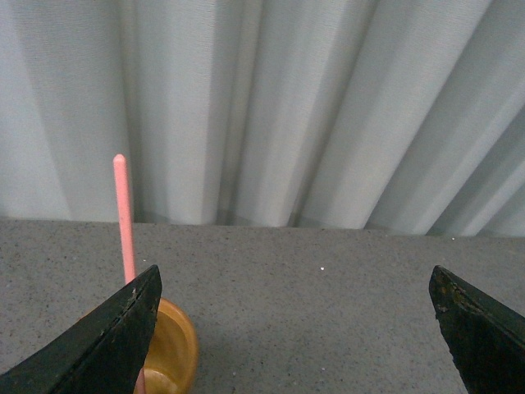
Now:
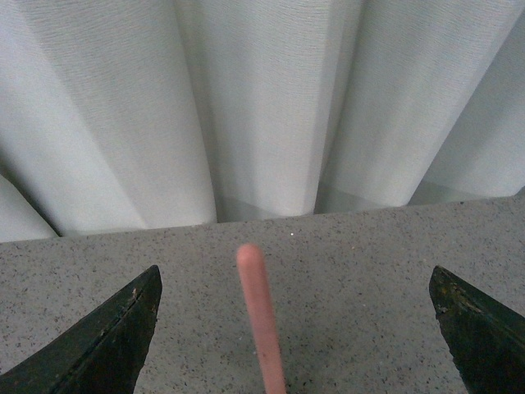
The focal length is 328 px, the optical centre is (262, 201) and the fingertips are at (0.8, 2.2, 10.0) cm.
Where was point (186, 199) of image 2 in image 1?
[109, 196]
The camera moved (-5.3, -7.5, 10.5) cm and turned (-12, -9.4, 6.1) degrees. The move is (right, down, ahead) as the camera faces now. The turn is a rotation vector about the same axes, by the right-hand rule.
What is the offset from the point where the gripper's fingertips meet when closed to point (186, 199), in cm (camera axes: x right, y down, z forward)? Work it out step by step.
Match in image 1: (109, 196)
Lens distortion: small
Without the rotation = (109, 196) rotated by (12, 9.4, -6.1) degrees = (165, 142)
Disparity in y = 142 - 199 = -57 px
Pixels from centre = 142 - 201 = -59 px
Depth = (focal length * move down - pixels from centre * move ahead) / disparity = (328 * (-7.5) - (-59) * 10.5) / (-57) = (-2460 - (-619.5)) / (-57) = -1840.5 / (-57) = 32.3 cm
Right of the camera = (x - centre x) * depth / focal length = (186 - 262) * 32.3 / 328 = -7.5 cm
Down from the camera = (y - centre y) * depth / focal length = (199 - 201) * 32.3 / 328 = -0.2 cm
From the fingertips = (right, down, depth) - fingertips = (-7.5, -0.2, 32.3) - (0.8, 2.2, 10.0) = (-8.3, -2.4, 22.3) cm
Between the fingers? no
